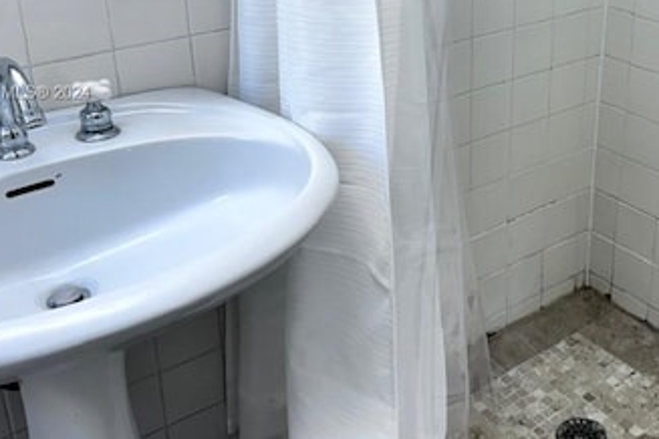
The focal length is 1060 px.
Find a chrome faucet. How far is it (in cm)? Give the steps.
Pixel: (13, 109)
Endpoints: (9, 57), (19, 158)
Span in the image = √((19 - 9)² + (158 - 57)²) = 101 px
Physical span ≈ 12.4 cm
Depth = focal length × physical span / span in the image = 1060 × 12.4 / 101 = 130.1 cm
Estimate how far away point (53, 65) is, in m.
1.421
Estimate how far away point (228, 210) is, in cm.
144.0
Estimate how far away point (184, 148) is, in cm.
142.2
